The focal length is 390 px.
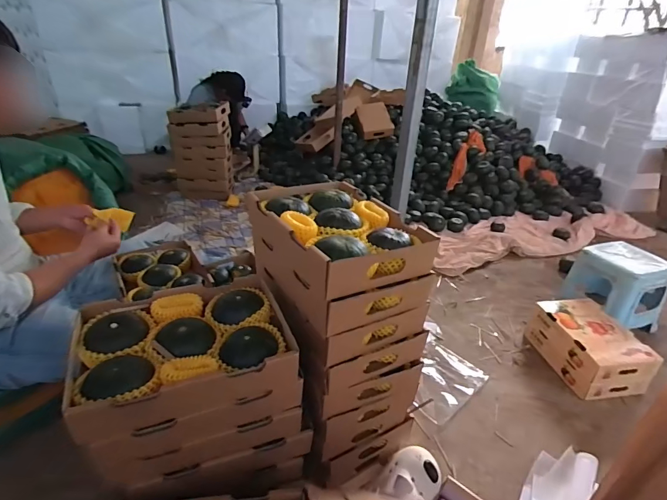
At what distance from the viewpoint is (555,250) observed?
6.772 ft

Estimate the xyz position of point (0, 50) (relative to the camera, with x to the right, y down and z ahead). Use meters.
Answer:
(-0.625, -0.374, 0.719)

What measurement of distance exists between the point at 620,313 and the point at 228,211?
213.3 cm

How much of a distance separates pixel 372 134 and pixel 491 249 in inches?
51.18

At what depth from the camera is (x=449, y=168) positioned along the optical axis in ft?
8.589

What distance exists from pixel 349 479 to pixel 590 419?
2.429ft

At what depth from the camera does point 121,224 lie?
1.238 meters

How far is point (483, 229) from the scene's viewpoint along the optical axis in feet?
7.318

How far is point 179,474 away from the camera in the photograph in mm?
618

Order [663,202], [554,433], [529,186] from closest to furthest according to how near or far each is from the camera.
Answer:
[554,433] < [663,202] < [529,186]

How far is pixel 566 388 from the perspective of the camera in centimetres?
123.5

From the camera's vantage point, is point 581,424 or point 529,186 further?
point 529,186

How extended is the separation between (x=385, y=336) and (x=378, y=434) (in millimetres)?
275

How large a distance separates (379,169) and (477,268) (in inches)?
41.48

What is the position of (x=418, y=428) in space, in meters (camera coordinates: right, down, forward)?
(0.239, 0.502, 1.086)

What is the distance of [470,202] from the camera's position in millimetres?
2387

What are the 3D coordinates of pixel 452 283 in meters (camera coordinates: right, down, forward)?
(0.543, 0.155, 1.772)

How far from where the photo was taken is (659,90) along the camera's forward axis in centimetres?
218.8

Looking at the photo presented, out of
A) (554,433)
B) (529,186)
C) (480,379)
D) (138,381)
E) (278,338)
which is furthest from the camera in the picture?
(529,186)

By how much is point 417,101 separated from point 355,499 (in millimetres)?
1289

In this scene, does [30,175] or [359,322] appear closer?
[359,322]

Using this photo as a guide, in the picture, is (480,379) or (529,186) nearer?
(480,379)

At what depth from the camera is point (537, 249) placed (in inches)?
80.68
